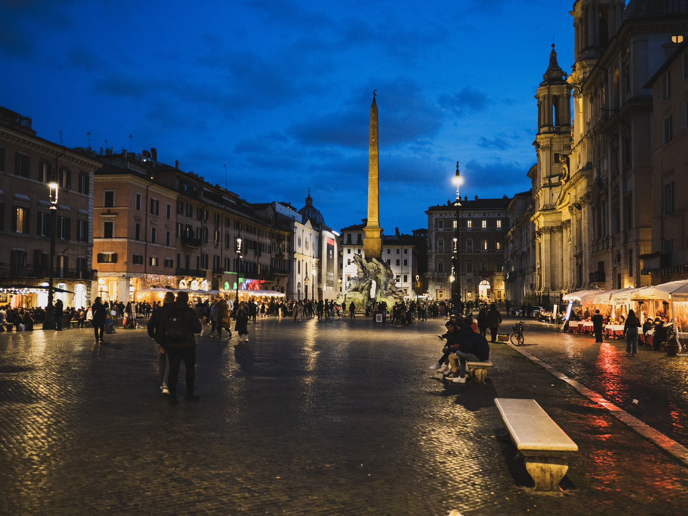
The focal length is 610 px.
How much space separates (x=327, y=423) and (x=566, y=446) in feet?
11.0

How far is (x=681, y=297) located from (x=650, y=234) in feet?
51.1

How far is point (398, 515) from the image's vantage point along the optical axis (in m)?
4.52

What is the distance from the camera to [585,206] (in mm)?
44531

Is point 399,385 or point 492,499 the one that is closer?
point 492,499

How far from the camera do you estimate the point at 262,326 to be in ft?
107

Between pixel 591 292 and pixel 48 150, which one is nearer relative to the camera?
pixel 591 292

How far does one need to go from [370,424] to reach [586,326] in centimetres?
2398

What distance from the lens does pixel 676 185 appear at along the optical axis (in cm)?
2658

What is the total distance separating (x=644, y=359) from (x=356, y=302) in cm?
3473

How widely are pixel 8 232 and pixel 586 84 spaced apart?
38669 mm

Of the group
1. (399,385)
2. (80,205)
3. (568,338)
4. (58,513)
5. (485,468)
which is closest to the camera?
(58,513)

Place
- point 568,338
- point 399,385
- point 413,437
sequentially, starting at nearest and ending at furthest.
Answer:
point 413,437, point 399,385, point 568,338

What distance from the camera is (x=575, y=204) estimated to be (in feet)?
155

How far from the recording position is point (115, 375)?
462 inches

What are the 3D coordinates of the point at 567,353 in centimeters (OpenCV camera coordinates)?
(678, 289, 1852)

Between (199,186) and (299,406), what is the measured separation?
5368cm

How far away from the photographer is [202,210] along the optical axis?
5869cm

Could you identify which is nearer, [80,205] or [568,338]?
[568,338]

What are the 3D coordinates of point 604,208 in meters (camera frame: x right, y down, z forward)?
(17.04, -3.27, 39.97)

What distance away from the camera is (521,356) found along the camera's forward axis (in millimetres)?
17750

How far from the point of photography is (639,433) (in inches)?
293

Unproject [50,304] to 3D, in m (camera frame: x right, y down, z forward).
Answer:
(-13.06, 2.05, 27.19)
